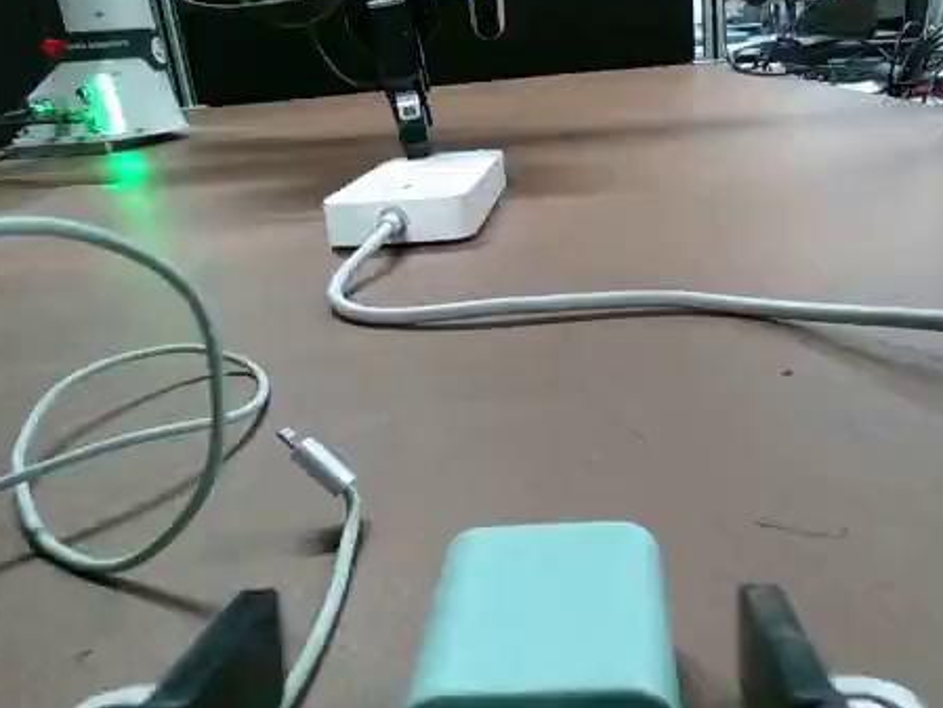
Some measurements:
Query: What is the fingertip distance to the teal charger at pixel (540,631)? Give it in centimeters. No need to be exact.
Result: The fingertips are 3 cm from the teal charger at pixel (540,631).
